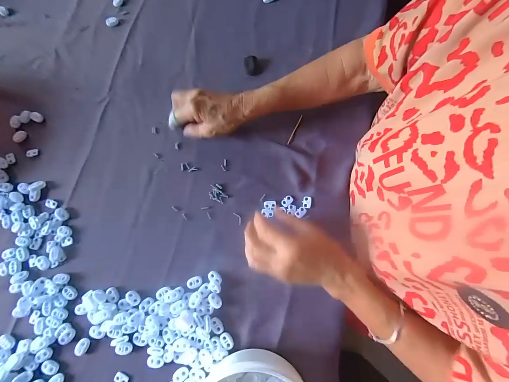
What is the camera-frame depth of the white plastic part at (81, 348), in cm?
33.1
